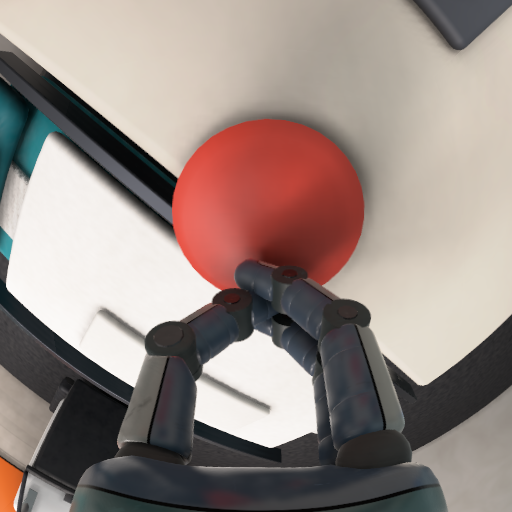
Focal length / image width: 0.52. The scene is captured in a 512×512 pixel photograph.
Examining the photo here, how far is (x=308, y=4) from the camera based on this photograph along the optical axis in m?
0.08

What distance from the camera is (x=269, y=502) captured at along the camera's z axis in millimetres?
26

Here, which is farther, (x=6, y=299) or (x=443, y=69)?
(x=6, y=299)

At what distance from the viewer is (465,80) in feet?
0.29

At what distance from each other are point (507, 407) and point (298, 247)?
3.58 meters

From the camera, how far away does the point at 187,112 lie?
105 millimetres

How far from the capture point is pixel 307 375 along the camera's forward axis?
0.65 metres

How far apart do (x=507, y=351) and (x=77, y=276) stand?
110.57 inches

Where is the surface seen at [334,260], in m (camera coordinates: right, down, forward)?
(0.037, 0.002, 0.121)

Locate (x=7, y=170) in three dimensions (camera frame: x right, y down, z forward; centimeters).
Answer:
(-62.2, -21.4, 42.9)

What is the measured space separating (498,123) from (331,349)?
16.5 centimetres

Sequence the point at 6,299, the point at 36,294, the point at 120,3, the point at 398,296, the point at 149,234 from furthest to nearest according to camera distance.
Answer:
the point at 6,299, the point at 36,294, the point at 149,234, the point at 398,296, the point at 120,3

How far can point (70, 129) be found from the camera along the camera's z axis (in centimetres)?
36.2

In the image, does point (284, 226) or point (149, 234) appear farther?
point (149, 234)

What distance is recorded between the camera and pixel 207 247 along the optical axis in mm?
119

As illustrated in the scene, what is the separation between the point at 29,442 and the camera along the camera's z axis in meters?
1.39

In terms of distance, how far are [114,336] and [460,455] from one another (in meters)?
3.53

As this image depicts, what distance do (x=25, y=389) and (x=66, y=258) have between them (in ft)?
8.76

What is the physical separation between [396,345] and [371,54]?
18.6 cm

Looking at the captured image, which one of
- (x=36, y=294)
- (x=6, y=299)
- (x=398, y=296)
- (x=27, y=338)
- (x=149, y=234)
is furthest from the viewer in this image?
(x=27, y=338)

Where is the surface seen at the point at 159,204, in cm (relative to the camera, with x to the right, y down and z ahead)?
(-16.7, -8.9, 43.2)

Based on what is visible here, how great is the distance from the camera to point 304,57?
0.09m

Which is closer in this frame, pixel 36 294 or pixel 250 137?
pixel 250 137
